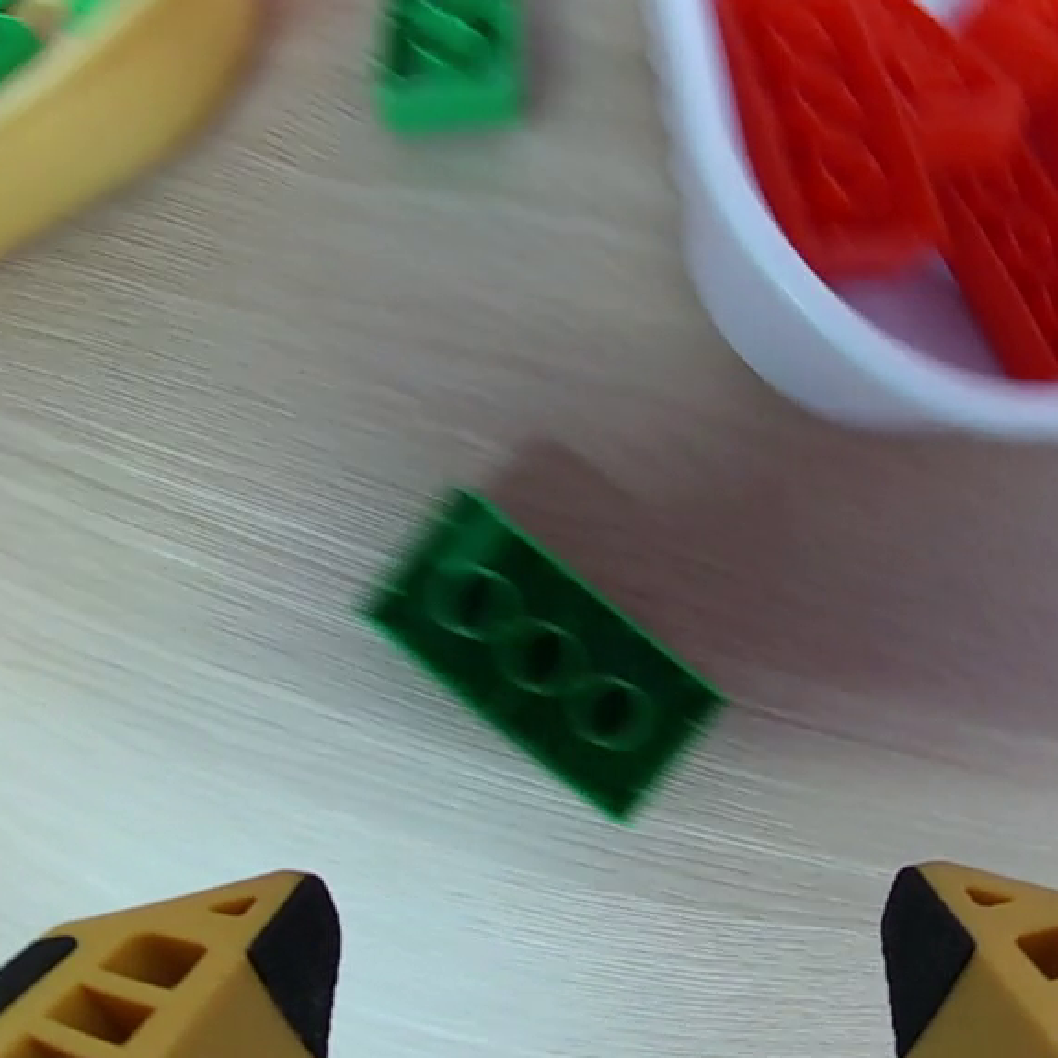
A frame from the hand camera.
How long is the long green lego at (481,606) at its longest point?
6.1 cm
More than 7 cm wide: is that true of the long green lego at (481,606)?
nope
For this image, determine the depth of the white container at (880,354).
10.0 cm
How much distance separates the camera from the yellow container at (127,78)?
11.5 cm
